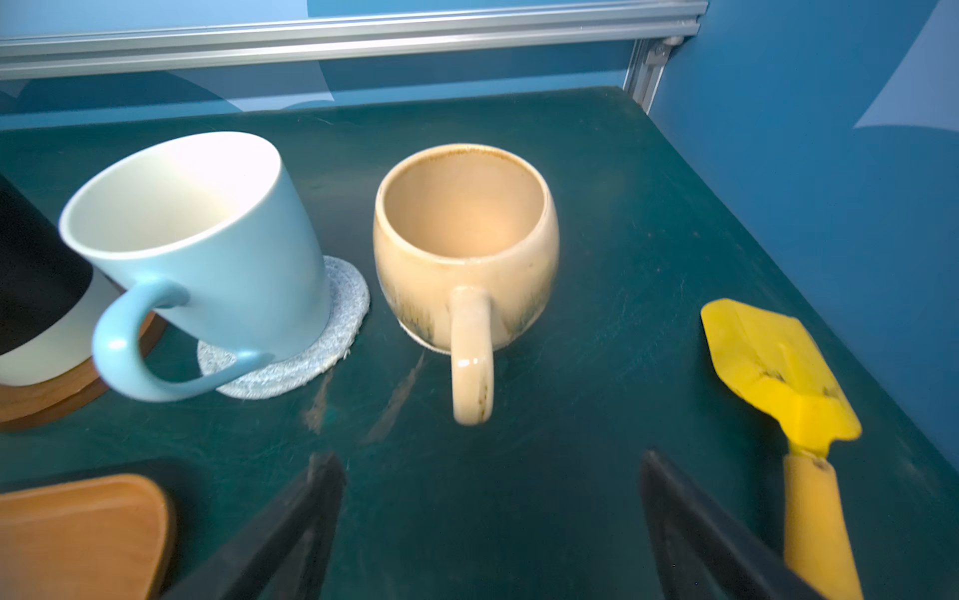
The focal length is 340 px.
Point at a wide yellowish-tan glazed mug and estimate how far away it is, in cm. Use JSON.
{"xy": [464, 223], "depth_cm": 22.3}
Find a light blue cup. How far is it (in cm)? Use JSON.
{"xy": [191, 221], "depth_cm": 18.1}
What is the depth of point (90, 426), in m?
0.192
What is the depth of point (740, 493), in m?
0.171
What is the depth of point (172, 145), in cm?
16.9
